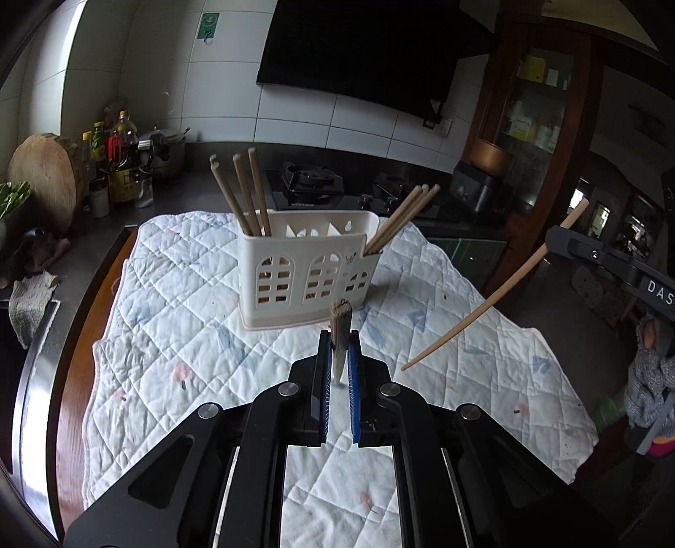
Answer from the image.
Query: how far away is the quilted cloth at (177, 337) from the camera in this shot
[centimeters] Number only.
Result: 28.4
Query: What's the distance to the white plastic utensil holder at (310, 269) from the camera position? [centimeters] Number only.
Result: 30.6
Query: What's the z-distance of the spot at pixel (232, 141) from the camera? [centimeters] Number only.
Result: 90.7
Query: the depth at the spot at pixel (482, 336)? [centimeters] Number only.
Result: 41.0
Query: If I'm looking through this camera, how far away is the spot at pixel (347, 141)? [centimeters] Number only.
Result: 109.9
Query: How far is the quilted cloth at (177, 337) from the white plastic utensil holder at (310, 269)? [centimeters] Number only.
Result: 19.9
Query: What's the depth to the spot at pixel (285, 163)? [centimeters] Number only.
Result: 92.5
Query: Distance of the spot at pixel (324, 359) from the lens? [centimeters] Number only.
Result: 9.4
